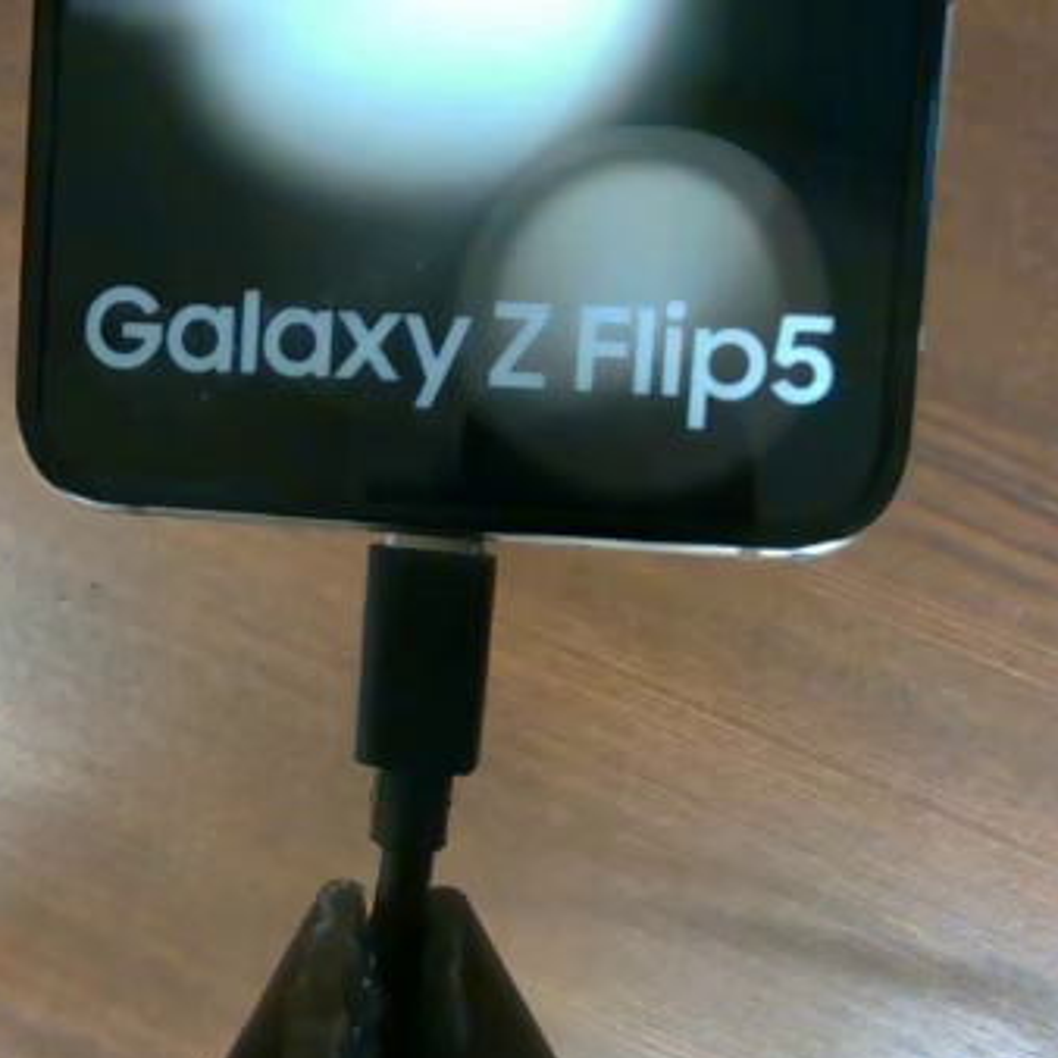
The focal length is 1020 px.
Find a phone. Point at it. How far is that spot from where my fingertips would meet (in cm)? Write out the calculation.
Where the fingertips would meet: at (405, 934), depth ≈ 9.5 cm
Phone: at (474, 251), depth ≈ 7.9 cm
Ahead = object depth − fingertip depth = 7.9 − 9.5 = -1.6 cm
Right of the fingertips ≈ 0.5 cm
Down from the fingertips ≈ -5.9 cm
Total distance = √(ahead² + right² + down²) = √((-1.6)² + 0.5² + (-5.9)²) = 6.1 cm
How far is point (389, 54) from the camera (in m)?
0.079
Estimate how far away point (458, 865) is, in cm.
31.2
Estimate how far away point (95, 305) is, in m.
0.082
